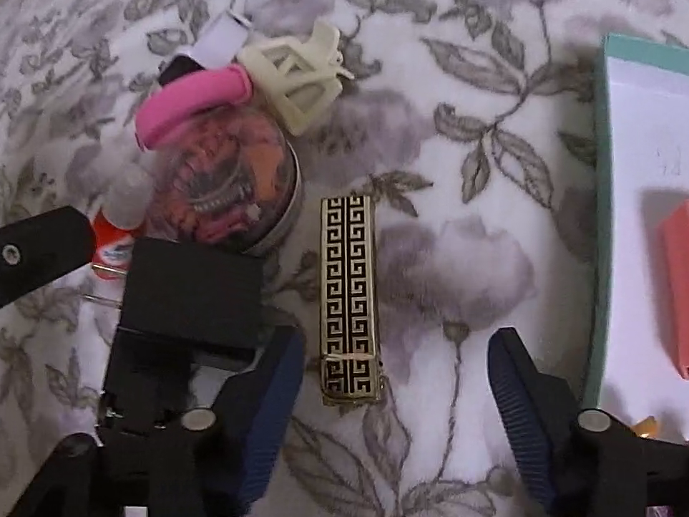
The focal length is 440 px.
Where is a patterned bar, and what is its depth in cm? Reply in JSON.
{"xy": [349, 346], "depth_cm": 14.7}
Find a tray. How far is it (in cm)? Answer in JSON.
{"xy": [679, 110], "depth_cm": 18.4}
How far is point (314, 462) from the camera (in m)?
0.143
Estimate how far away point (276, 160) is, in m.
0.171
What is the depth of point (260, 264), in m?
0.156
